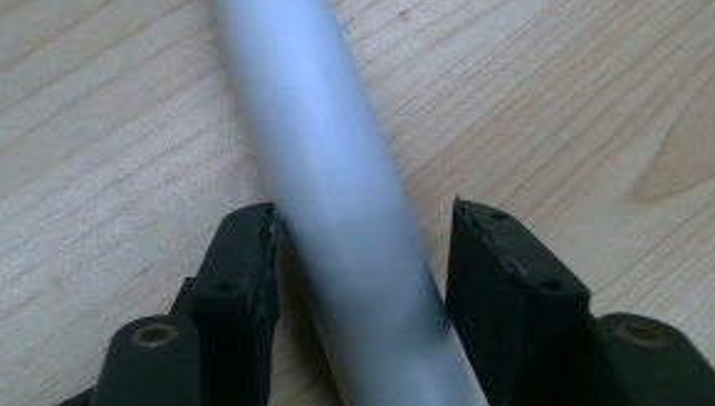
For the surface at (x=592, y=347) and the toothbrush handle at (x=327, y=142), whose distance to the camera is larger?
The toothbrush handle at (x=327, y=142), it's more distant.
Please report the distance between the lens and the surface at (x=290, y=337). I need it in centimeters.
Roughly 11.7 cm.
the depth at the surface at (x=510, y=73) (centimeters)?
13.0 cm, roughly.
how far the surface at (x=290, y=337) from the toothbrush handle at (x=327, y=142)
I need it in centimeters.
Roughly 4.5 cm in a straight line.
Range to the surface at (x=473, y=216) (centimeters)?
Its depth is about 8.9 cm.
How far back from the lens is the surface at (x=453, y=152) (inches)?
It's roughly 5.0 in from the lens.
